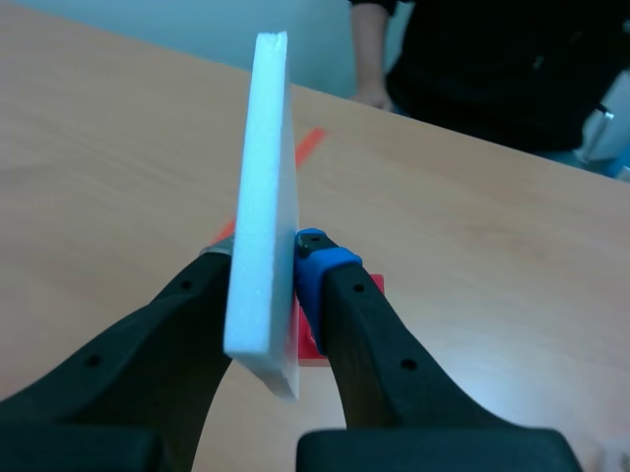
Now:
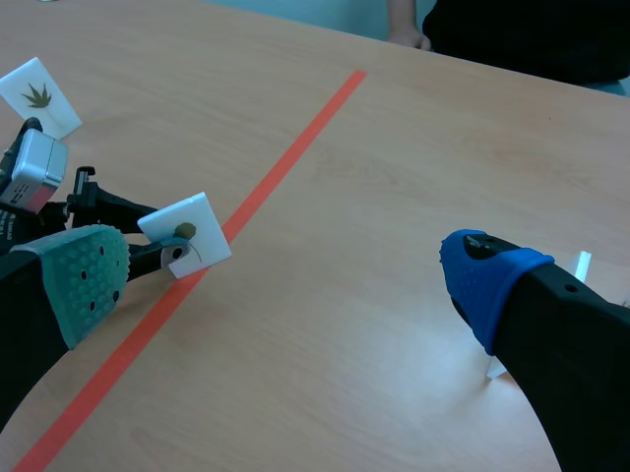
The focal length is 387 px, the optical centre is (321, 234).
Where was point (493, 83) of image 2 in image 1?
[461, 149]
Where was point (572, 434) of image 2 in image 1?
on the gripper
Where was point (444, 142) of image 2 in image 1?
[415, 214]
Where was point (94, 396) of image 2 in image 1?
out of view
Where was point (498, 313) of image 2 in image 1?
on the gripper
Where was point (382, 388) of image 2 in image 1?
out of view
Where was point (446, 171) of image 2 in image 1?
[419, 249]
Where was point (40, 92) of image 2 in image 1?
out of view
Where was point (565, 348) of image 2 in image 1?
on the gripper
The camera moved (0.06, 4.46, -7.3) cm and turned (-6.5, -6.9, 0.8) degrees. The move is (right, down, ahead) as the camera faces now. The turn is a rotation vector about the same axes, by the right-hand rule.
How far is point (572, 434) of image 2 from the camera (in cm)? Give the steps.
In image 1: it moves with the camera, so can't triangulate
Depth by eye ~ 7.3 cm
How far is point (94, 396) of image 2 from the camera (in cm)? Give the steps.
In image 1: out of view, so can't triangulate
Depth by eye ~ 31.1 cm
